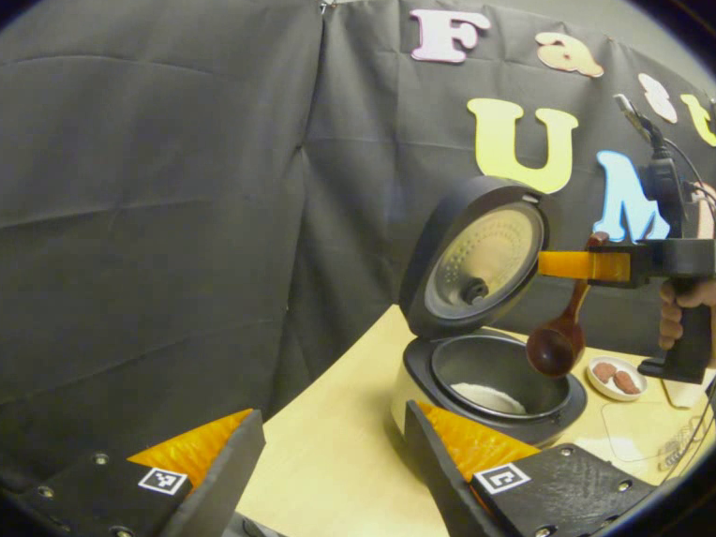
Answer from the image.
The actual distance between the table at column 333, row 477 and the wooden spoon at column 561, row 327 is close to 38.1 cm.
The direct distance between the open rice cooker at column 487, row 382 and the point at column 95, row 304 works out to 82.8 cm.
The distance from the camera to the open rice cooker at column 487, row 382 is 47.4 cm.
The photo places the point at column 311, row 495 at a depth of 28.8 cm.
